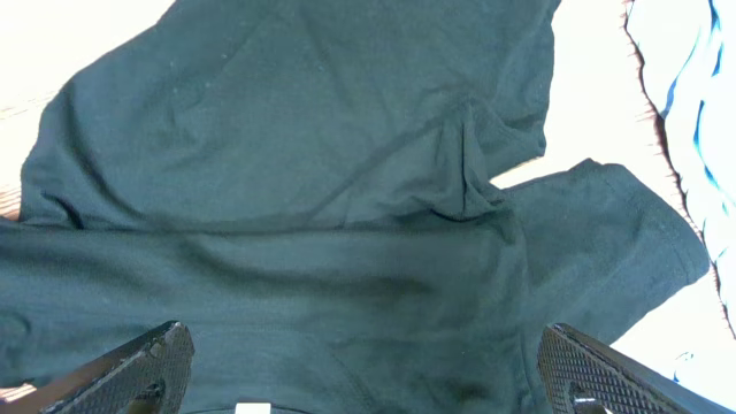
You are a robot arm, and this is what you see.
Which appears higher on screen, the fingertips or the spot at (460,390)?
In the picture, the fingertips appear higher than the spot at (460,390).
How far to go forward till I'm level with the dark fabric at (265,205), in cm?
About 21.6 cm.
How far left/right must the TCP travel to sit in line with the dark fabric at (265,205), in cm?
It comes to 8.6 cm to the left.
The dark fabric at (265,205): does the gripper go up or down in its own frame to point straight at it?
It's down in the gripper's frame.
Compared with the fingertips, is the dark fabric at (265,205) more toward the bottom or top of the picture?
The dark fabric at (265,205) is nearer the top of the picture than the fingertips.
